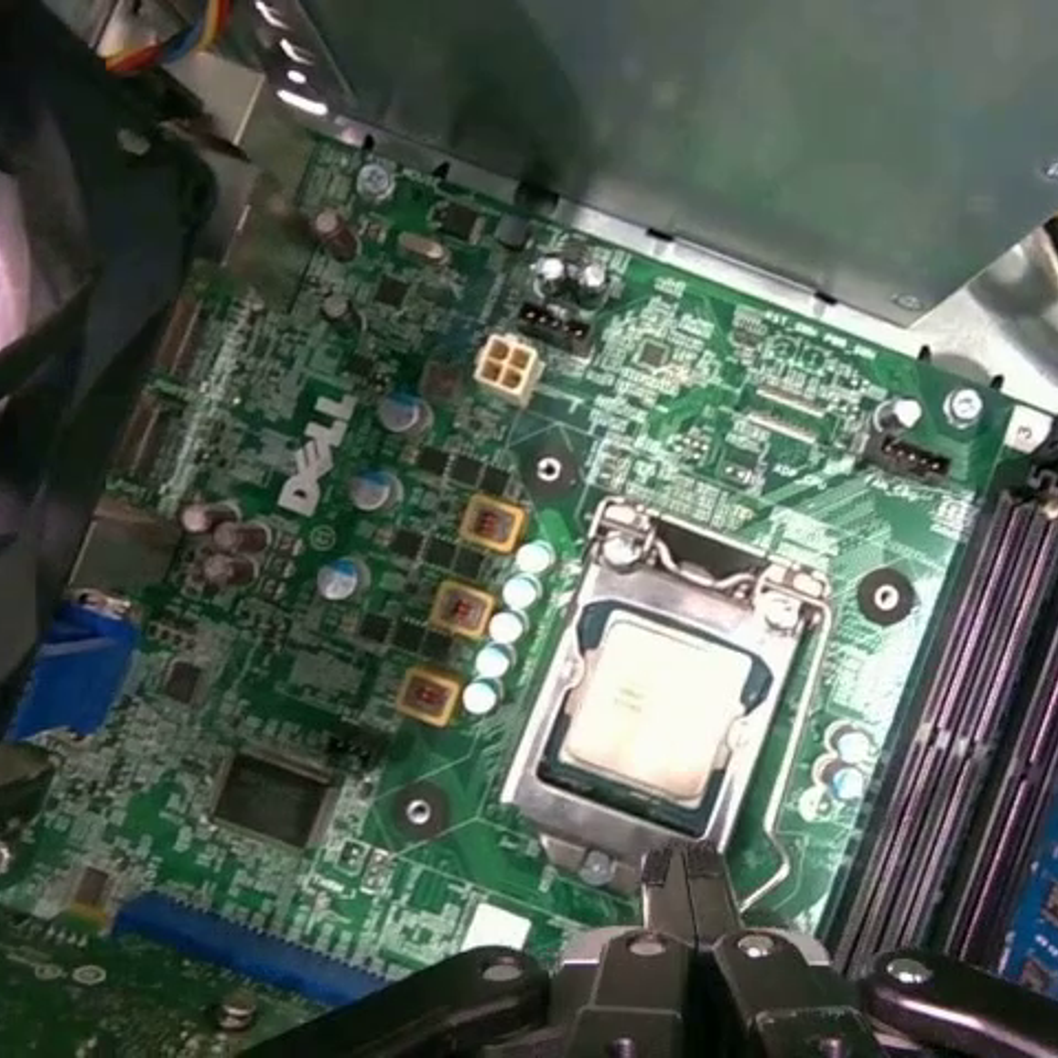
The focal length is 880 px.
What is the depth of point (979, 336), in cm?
19.5
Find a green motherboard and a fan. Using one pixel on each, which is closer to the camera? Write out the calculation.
Green motherboard: pixel (294, 772), depth ≈ 17.8 cm
Fan: pixel (69, 210), depth ≈ 11.5 cm
Compare the depths: 11.5 < 17.8
Answer: fan
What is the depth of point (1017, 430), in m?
0.185
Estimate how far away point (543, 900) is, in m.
0.179
